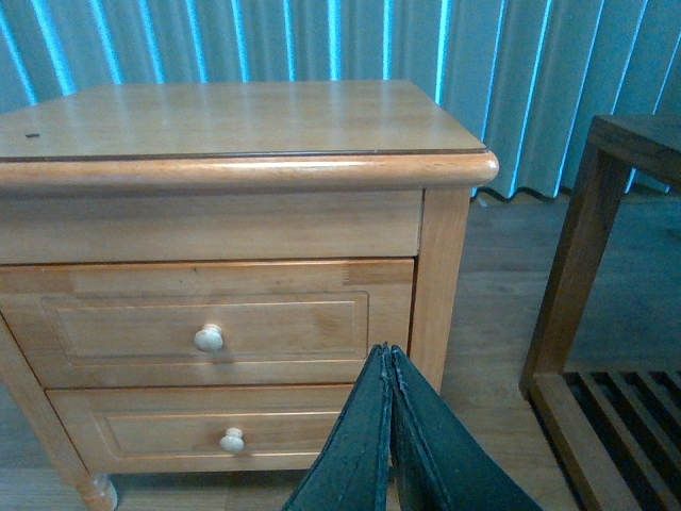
How far from the dark wooden slatted rack at (568, 287) is the round pale knob at (210, 338)?
a. 1064 millimetres
b. 119 millimetres
c. 512 millimetres
d. 247 millimetres
c
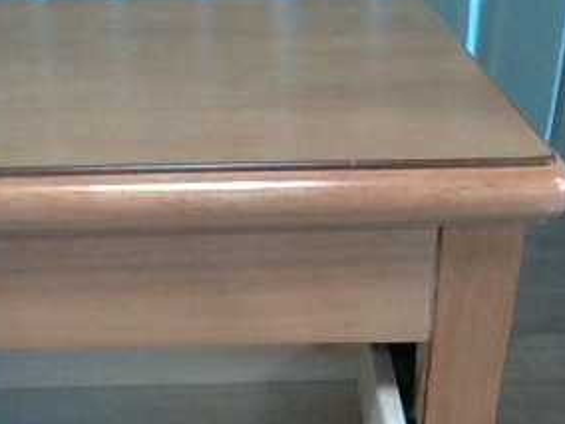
How far from pixel (30, 164) is pixel (287, 235)?
a. 73 millimetres
b. 111 millimetres
c. 252 millimetres
d. 167 millimetres
b
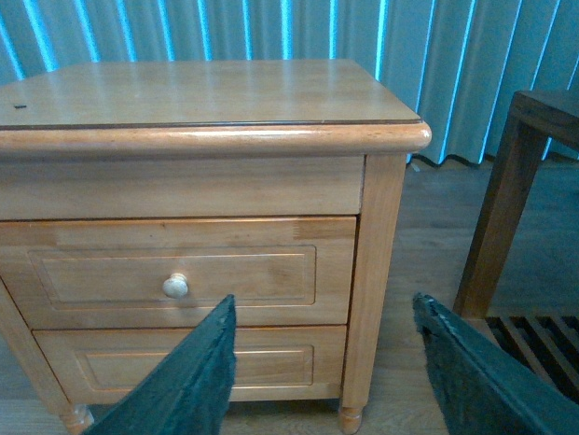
How far from the closed drawer at (174, 273) is pixel (262, 246)?
a. 100 millimetres
b. 215 millimetres
a
